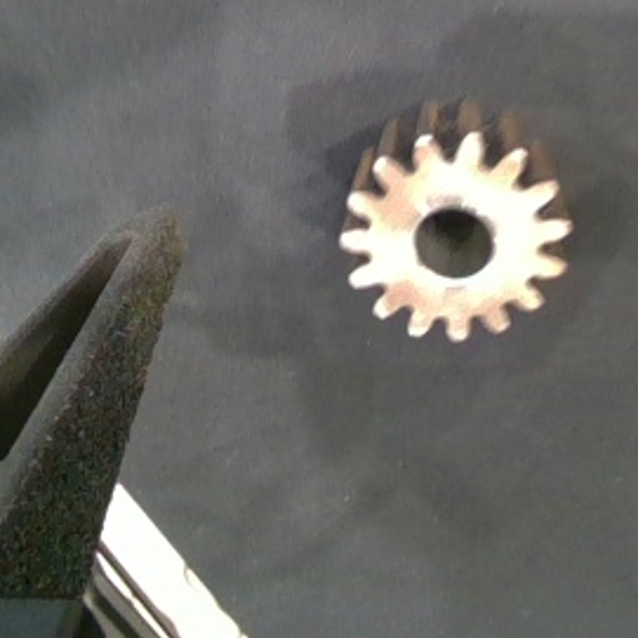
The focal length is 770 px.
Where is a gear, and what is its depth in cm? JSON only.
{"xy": [464, 224], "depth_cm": 14.3}
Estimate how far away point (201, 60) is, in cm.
15.1
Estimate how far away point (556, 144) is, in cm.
15.6
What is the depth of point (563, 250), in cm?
16.6
